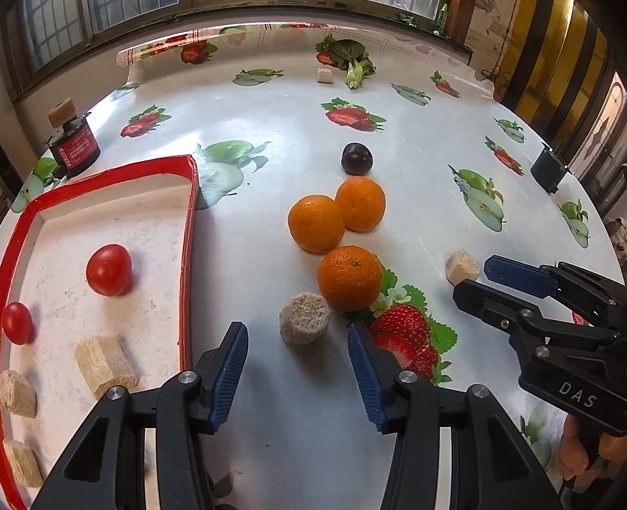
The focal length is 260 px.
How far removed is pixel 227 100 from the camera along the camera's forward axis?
10.86 inches

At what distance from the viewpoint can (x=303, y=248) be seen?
165 mm

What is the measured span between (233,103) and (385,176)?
0.211m

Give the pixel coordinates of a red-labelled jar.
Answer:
[76,146]

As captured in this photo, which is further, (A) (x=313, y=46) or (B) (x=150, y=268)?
(A) (x=313, y=46)

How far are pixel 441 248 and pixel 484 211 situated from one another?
91 millimetres

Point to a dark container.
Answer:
[548, 171]

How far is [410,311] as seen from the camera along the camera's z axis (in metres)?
0.150

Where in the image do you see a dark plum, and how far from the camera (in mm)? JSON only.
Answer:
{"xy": [356, 158], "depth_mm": 194}

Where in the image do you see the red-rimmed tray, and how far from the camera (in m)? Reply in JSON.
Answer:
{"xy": [188, 256], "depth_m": 0.128}

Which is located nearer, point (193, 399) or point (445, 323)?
point (193, 399)

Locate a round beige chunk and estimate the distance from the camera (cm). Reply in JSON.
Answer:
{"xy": [306, 322], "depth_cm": 11.3}

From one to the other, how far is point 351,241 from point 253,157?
0.384ft

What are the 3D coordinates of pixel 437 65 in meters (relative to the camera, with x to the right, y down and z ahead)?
(0.296, -0.439, 0.417)

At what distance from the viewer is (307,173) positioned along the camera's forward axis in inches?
8.05

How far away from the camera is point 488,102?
45.5 cm

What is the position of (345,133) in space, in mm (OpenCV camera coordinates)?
(35, -129, 248)

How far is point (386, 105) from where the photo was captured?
0.308 meters

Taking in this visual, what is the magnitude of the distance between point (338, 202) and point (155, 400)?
0.146 meters

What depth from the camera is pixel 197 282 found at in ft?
0.472

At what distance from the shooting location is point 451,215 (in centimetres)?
20.1
